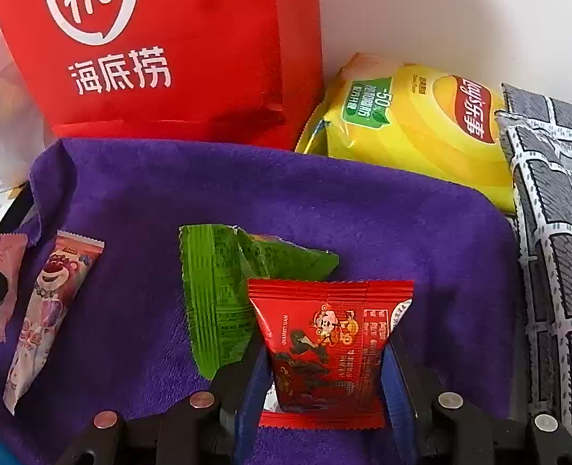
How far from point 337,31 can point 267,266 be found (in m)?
0.20

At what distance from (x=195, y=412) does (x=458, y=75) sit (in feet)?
0.90

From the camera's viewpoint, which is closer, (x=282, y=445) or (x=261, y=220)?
(x=282, y=445)

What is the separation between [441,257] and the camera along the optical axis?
149 mm

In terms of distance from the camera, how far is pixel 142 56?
154 mm

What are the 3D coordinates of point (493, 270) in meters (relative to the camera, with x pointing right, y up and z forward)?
(0.094, -0.016, 0.128)

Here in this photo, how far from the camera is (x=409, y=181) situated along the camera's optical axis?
6.35 inches

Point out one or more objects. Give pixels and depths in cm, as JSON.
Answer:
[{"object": "red bag", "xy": [171, 20], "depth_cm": 13.2}, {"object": "green snack packet", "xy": [227, 286], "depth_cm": 11.6}, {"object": "yellow crisp bag", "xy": [416, 127], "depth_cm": 17.6}, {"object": "red snack packet", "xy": [328, 345], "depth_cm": 9.8}]

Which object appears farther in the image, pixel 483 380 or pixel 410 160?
pixel 410 160

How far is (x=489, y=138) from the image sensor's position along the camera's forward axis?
0.17 m

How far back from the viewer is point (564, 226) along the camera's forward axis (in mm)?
103

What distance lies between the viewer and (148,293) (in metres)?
0.17

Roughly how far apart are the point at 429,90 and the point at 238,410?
8.25 inches

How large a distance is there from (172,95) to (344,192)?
115 millimetres

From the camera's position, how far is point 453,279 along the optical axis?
13.9 cm

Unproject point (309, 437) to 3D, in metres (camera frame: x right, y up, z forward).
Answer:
(0.008, -0.087, 0.120)

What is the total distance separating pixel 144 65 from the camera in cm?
15.9

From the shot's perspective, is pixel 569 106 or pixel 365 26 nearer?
pixel 569 106
